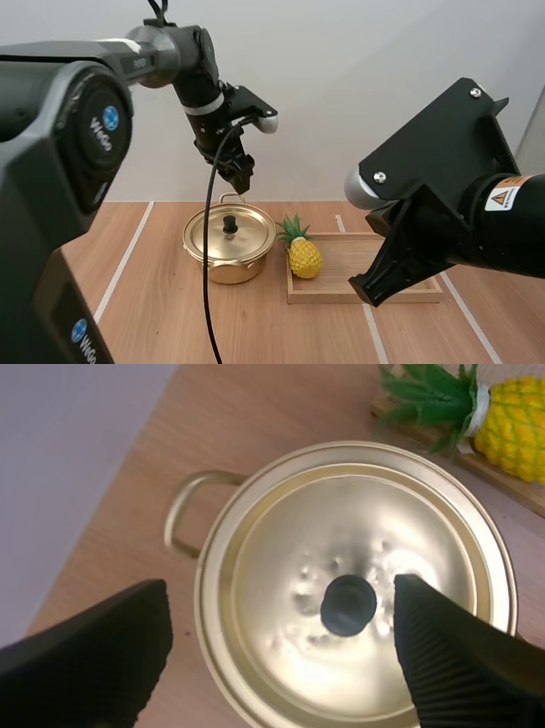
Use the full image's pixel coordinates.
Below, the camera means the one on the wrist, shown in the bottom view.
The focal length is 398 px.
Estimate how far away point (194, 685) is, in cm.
29.8
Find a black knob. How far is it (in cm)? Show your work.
Position in the image: (350, 606)
Edges: (339, 636), (358, 576)
Apparent span = √((358 − 339)² + (636 − 576)²) = 63 px
True span ≈ 3.1 cm
Distance = focal length × true span / apparent span = 398 × 3.1 / 63 = 19.6 cm
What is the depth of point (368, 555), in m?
0.210
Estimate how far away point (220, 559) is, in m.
0.219
